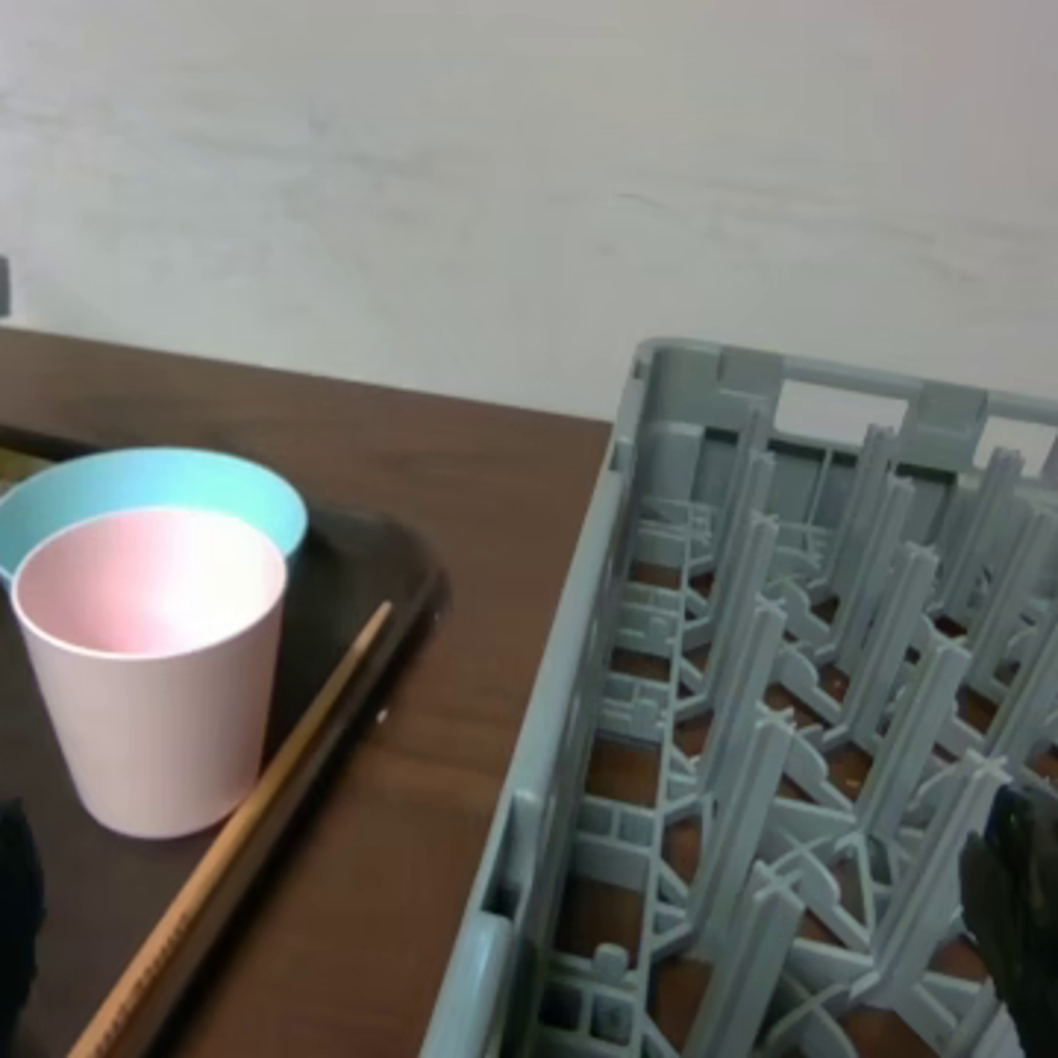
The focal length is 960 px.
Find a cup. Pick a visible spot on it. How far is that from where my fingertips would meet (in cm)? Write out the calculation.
Where the fingertips would meet: at (486, 875), depth ~ 9.5 cm
Cup: at (148, 586), depth ~ 30.3 cm
Ahead = object depth - fingertip depth = 30.3 - 9.5 = 20.8 cm
Right of the fingertips ~ -10.8 cm
Down from the fingertips ~ -1.5 cm
Distance = sqrt(ahead**2 + right**2 + down**2) = sqrt(20.8**2 + (-10.8)**2 + (-1.5)**2) = 23.5 cm
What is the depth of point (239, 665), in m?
0.260
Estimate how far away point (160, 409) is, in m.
0.569
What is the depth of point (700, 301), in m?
0.575
